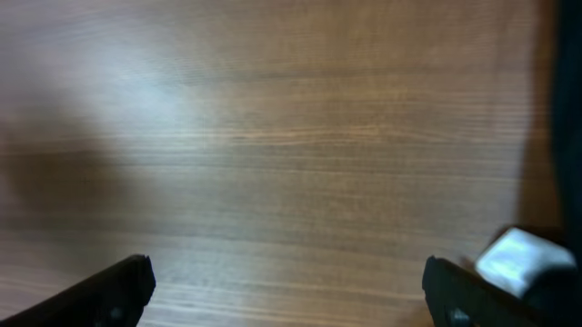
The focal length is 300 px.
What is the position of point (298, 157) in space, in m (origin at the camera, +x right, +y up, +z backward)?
(0.008, 0.004, -0.235)

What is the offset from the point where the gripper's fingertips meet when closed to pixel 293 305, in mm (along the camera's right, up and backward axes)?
(4, -88, -157)

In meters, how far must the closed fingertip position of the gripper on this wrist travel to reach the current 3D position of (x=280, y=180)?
0.147

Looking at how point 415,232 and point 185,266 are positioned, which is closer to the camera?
point 415,232

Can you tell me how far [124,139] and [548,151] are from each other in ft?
1.091

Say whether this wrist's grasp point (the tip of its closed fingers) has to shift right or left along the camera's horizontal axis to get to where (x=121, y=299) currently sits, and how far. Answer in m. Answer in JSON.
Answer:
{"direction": "left", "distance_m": 0.045}

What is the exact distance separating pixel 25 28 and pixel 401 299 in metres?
0.409

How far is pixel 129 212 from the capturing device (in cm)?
27.4

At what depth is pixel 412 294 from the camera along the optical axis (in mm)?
230

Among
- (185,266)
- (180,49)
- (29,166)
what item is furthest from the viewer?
(29,166)

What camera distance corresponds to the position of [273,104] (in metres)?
0.234

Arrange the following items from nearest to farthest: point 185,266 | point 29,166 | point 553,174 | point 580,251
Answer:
point 580,251
point 553,174
point 185,266
point 29,166

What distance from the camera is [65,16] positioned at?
0.860ft

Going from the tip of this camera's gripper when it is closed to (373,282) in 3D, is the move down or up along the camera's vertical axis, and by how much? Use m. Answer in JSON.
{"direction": "down", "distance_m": 0.062}

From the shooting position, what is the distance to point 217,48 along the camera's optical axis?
237mm

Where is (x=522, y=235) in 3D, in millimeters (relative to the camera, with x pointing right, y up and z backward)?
(163, -51, -204)

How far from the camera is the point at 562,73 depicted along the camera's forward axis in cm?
18.2

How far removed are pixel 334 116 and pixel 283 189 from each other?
7.1cm

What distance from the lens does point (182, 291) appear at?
0.894 ft

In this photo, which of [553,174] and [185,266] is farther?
[185,266]

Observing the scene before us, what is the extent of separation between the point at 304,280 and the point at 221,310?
0.277 feet

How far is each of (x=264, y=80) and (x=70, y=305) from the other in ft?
0.649

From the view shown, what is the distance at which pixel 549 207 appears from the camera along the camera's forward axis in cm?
20.3

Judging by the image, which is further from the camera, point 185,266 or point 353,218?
point 185,266

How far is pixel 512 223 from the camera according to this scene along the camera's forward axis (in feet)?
0.686

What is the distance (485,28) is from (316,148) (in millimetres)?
141

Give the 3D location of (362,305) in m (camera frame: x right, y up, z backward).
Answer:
(0.060, -0.117, -0.239)
